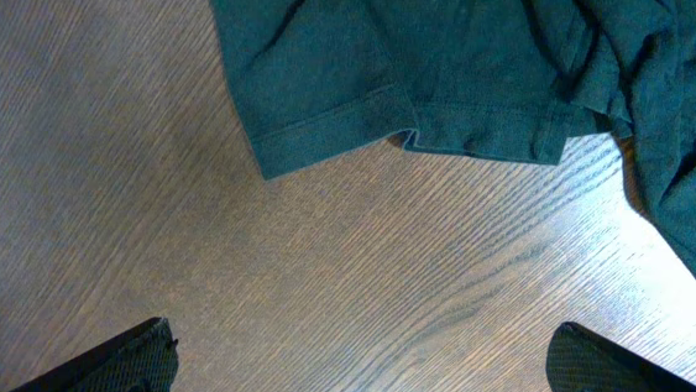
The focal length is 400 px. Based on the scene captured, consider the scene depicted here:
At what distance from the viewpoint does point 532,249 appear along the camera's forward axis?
21.4 cm

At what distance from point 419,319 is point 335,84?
0.461 feet

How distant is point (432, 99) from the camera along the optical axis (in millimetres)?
202

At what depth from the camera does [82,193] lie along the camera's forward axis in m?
0.249

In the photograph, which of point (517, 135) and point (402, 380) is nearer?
point (517, 135)

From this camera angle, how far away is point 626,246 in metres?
0.206

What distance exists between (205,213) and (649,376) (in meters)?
0.220

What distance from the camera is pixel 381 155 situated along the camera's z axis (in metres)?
0.215

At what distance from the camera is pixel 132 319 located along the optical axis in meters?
0.263

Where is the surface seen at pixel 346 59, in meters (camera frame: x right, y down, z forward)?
(0.000, -0.068, 0.201)

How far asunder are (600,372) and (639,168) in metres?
0.160

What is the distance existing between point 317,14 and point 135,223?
16.4cm

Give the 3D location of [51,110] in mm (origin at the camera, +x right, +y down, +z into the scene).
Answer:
(-174, -50, 240)

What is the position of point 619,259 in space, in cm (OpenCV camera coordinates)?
(14.5, 3.4, 20.8)

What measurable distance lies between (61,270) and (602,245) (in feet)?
1.072

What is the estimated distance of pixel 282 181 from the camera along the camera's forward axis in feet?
0.745

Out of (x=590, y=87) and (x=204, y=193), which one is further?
(x=204, y=193)

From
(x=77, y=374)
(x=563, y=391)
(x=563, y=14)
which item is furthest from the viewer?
(x=563, y=14)

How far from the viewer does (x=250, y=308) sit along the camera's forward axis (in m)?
0.248

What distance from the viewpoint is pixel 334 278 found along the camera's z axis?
235 mm

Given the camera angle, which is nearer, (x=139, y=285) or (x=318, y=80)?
(x=318, y=80)

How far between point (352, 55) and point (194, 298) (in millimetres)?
174

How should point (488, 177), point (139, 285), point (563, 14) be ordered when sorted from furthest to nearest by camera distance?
point (139, 285) → point (488, 177) → point (563, 14)
